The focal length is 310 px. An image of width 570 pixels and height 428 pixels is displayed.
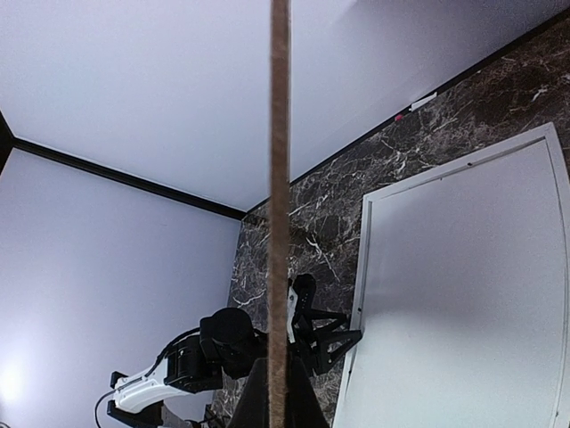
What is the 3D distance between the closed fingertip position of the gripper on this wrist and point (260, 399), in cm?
2.6

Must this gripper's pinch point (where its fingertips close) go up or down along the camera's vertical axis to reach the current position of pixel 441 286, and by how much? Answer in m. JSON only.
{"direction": "down", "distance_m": 0.040}

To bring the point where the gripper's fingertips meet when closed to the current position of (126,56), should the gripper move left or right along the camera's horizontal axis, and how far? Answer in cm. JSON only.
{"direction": "left", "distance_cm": 29.2}

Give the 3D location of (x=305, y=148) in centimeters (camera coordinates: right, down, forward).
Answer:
(6.7, -15.7, 71.3)

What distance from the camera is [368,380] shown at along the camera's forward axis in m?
0.395

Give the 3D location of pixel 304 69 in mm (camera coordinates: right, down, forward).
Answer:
(47, -252, 488)

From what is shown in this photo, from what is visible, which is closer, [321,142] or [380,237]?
[380,237]

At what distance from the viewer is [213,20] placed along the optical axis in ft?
1.349

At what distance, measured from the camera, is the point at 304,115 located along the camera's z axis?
60.5 cm

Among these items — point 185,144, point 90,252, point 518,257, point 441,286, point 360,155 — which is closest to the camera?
point 518,257

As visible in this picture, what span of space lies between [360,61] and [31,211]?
1071mm

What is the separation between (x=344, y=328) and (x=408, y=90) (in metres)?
0.429

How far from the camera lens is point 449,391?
277 mm

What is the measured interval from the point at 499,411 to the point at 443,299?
15.9 centimetres

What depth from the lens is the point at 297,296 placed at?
41.3 centimetres

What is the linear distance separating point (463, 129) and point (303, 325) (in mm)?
370

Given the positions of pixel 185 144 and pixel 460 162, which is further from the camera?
pixel 185 144

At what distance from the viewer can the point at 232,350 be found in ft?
1.181

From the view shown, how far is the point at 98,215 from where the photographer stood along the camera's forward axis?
0.929m

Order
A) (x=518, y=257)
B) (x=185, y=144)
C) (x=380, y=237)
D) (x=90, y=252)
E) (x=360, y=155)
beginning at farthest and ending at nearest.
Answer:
(x=90, y=252)
(x=185, y=144)
(x=360, y=155)
(x=380, y=237)
(x=518, y=257)

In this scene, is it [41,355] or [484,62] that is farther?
[41,355]

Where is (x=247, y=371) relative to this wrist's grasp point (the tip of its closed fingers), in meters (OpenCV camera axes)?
(-0.043, 0.170, 0.300)

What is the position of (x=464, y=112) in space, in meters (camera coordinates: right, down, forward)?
(0.276, -0.150, 0.374)

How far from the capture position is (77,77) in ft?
1.773

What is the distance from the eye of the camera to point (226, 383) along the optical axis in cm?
82.7

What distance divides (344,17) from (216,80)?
27.5 centimetres

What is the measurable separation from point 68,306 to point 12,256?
0.263 meters
